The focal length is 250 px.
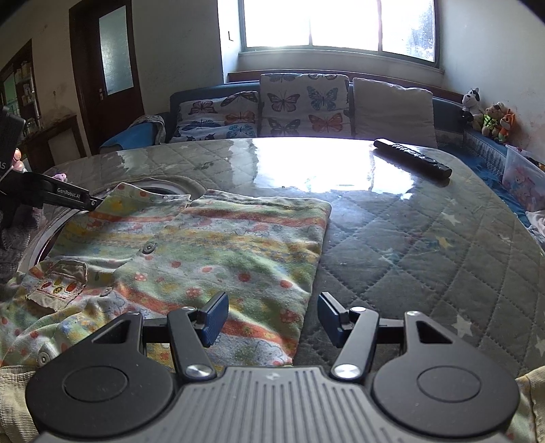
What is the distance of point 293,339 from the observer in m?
0.155

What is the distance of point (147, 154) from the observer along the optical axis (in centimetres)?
51.2

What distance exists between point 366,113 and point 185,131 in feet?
4.019

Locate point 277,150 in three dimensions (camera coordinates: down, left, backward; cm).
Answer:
(-15.9, -1.0, -45.3)

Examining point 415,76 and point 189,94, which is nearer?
point 189,94

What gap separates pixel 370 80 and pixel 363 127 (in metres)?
0.361

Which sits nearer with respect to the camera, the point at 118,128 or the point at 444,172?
the point at 444,172

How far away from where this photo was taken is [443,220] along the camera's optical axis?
0.260 meters

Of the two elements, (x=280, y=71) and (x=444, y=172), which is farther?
(x=280, y=71)

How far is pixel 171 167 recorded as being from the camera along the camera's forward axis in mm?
425

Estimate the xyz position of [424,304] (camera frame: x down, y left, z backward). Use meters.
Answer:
(0.055, -0.123, -0.173)

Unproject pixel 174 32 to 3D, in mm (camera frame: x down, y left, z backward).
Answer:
(-1634, 779, -1423)

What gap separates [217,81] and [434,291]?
2.058 meters

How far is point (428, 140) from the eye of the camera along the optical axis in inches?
55.08

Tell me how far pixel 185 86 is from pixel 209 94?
29.5cm

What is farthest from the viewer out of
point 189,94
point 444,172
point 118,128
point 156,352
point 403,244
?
point 118,128

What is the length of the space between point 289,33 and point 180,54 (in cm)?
115.5

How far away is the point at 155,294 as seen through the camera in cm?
19.1

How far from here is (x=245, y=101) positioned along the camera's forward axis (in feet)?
5.199

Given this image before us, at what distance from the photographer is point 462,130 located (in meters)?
1.398

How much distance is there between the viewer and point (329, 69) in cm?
199.3

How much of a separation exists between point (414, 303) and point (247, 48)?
8.976 ft

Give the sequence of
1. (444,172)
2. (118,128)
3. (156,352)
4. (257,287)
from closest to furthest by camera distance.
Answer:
1. (156,352)
2. (257,287)
3. (444,172)
4. (118,128)
